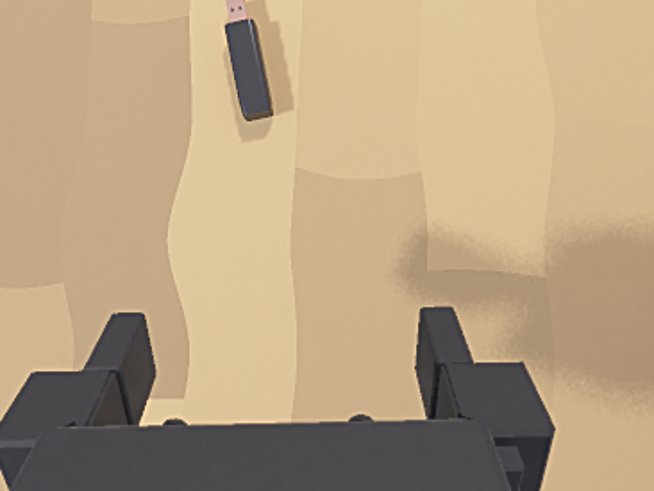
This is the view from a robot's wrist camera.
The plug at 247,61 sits 9.5 in from the camera.
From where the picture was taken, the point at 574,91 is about 9.6 in away.
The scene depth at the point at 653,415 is 9.5 in.
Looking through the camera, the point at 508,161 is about 9.7 in away.
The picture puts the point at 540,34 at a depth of 9.7 in.
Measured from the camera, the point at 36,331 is 10.2 in away.
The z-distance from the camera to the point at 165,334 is 10.1 in.
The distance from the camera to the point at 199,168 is 10.1 in.
